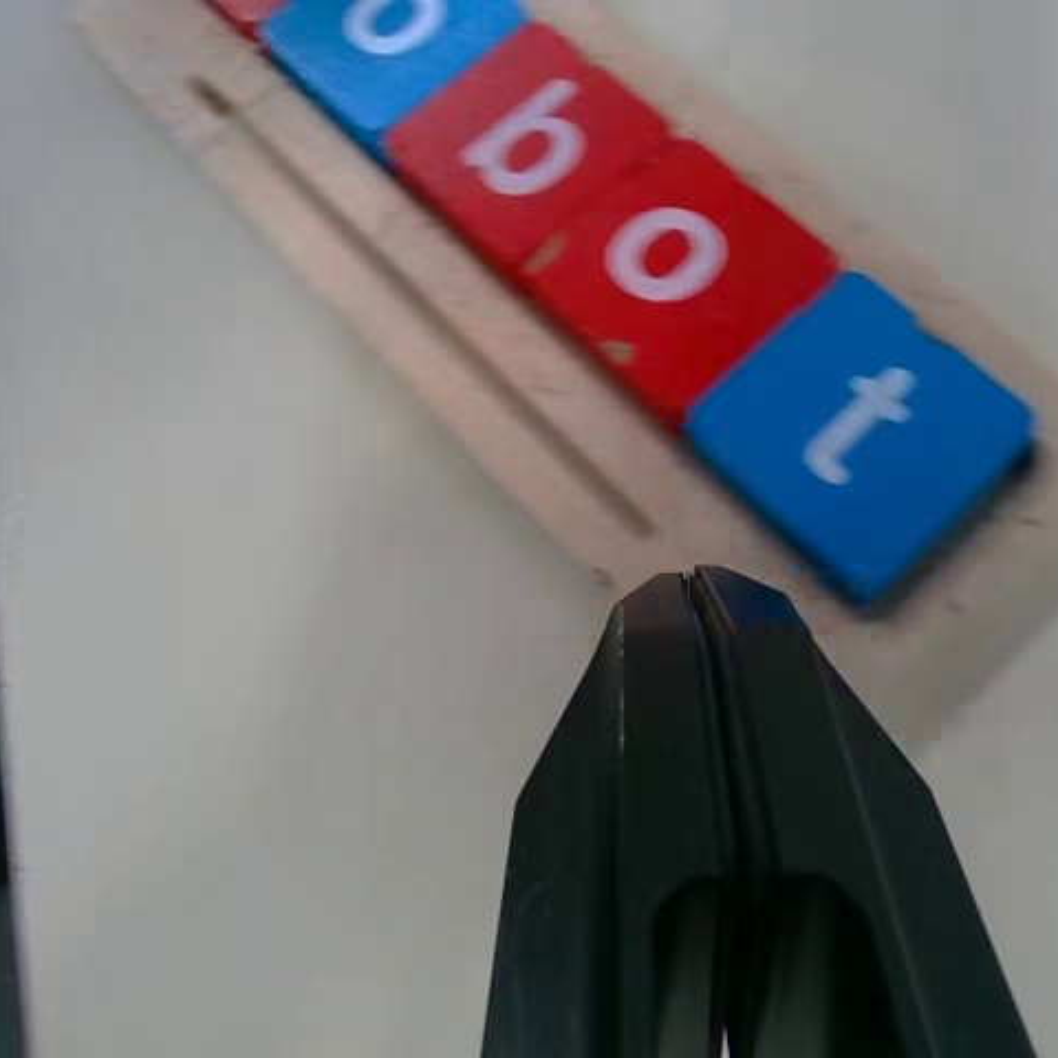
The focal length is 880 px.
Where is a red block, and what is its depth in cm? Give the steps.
Location: (534, 131)
Opposite edges: (441, 209), (603, 73)
Apparent span = √((603 - 441)² + (209 - 73)²) = 212 px
Real span ≈ 3.3 cm
Distance = focal length · real span / apparent span = 880 · 3.3 / 212 = 13.7 cm
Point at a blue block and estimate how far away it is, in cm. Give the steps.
Location: (858, 428)
Opposite edges: (772, 339), (957, 524)
Apparent span = √((957 - 772)² + (524 - 339)²) = 262 px
Real span ≈ 3.4 cm
Distance = focal length · real span / apparent span = 880 · 3.4 / 262 = 11.4 cm
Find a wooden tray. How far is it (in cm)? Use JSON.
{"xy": [627, 501], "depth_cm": 11.7}
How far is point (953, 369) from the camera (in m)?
0.11
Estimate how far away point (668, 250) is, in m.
0.12
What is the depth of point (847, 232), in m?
0.12
